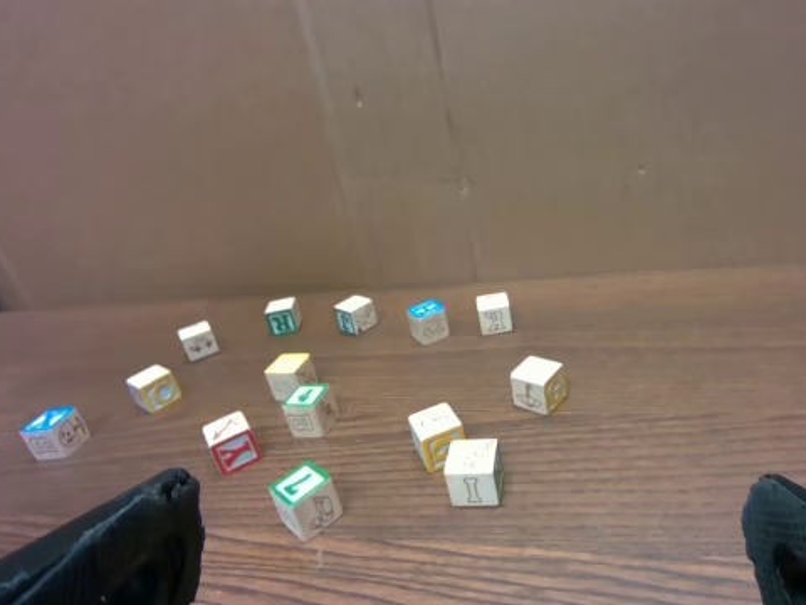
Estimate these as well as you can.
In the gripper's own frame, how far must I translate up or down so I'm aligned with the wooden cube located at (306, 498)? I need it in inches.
6.8 in down
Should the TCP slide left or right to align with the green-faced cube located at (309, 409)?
left
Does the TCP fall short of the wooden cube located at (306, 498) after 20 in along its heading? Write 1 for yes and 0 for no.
0
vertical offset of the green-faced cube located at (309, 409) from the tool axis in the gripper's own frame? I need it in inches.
7.0 in down
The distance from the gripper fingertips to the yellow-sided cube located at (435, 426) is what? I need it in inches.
11.1 in
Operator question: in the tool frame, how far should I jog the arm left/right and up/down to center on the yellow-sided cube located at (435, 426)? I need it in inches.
1.4 in to the left, 6.3 in down
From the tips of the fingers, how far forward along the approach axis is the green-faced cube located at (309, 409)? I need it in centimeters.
27.2 cm
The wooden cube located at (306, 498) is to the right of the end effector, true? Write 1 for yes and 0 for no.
0
